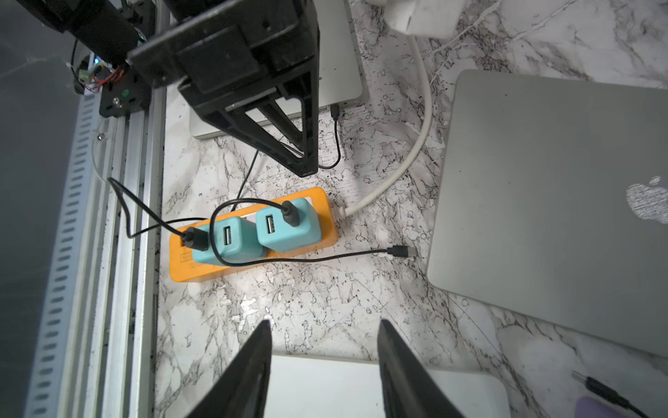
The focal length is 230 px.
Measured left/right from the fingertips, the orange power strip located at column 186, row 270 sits 13 centimetres to the left.
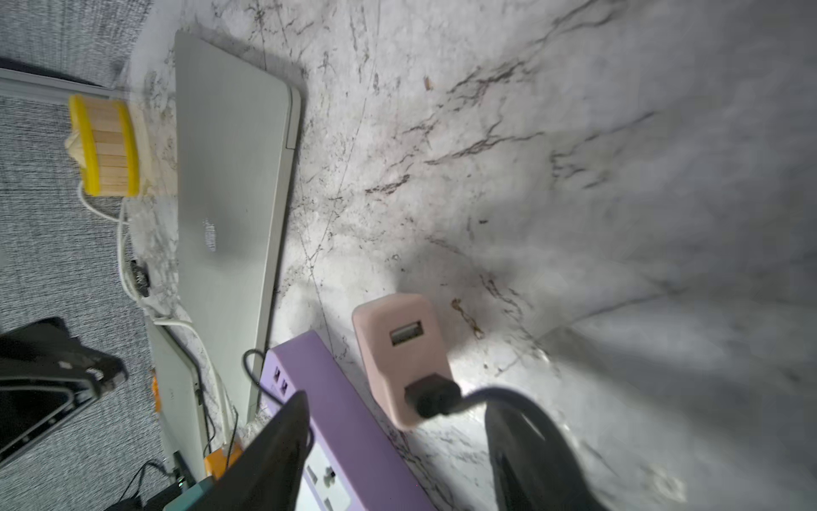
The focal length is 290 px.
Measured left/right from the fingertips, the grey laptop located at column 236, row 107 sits 12 centimetres to the left.
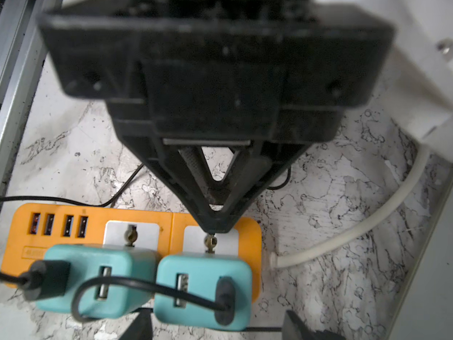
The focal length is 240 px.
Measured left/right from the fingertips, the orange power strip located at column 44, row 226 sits 11 centimetres to the left.
